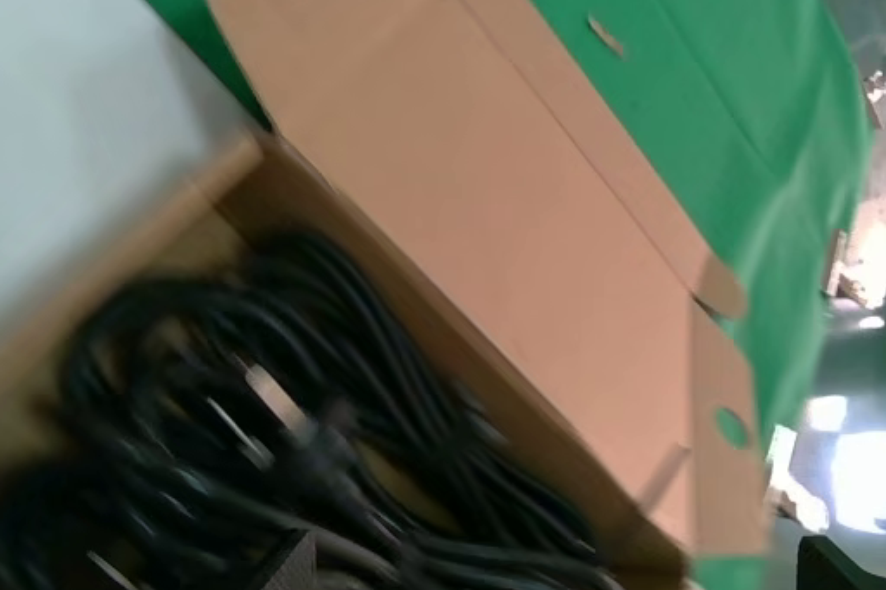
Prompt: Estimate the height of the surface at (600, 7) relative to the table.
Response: 0.0 centimetres

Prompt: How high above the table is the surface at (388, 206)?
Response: 5.4 centimetres

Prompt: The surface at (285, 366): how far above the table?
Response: 3.0 centimetres

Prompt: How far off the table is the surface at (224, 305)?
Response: 2.9 centimetres

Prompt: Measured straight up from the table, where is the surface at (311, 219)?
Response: 4.1 centimetres

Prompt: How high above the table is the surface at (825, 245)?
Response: 0.0 centimetres

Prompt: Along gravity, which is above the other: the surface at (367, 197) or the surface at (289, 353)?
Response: The surface at (367, 197)

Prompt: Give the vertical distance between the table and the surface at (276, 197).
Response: 3.6 centimetres

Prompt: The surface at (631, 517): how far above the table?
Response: 5.5 centimetres

